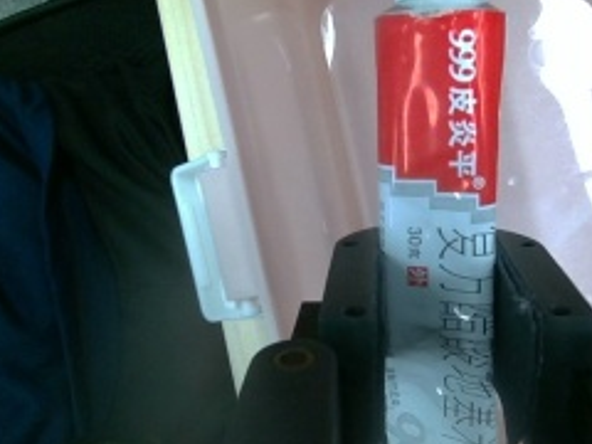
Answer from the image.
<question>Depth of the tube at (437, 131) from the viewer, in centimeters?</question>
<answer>8.7 centimeters.</answer>
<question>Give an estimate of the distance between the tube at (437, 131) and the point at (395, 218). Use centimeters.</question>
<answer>1.6 centimeters.</answer>
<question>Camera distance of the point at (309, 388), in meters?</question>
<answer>0.066 meters.</answer>
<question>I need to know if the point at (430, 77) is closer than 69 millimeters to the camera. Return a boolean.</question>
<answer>False</answer>
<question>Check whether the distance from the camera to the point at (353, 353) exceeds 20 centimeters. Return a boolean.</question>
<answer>False</answer>
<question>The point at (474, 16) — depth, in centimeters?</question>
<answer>8.3 centimeters.</answer>
